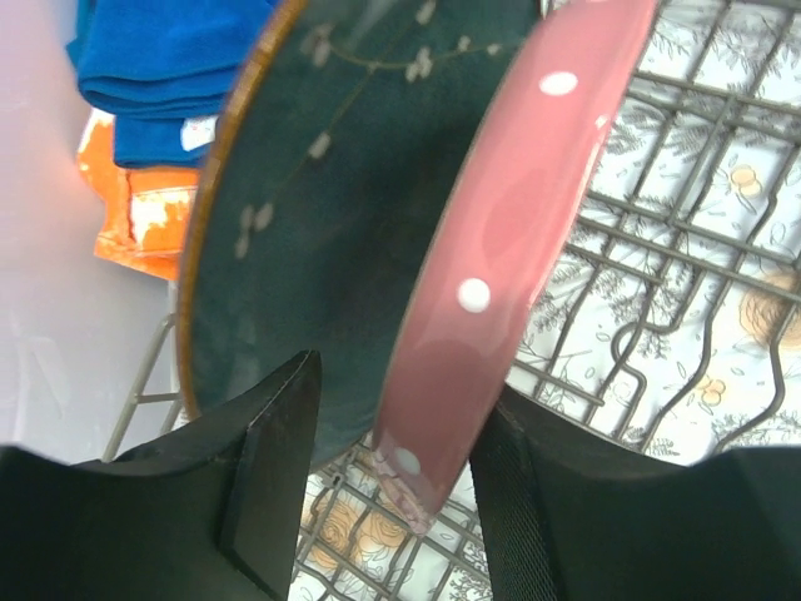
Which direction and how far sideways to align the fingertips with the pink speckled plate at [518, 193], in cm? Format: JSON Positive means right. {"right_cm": 2.5}
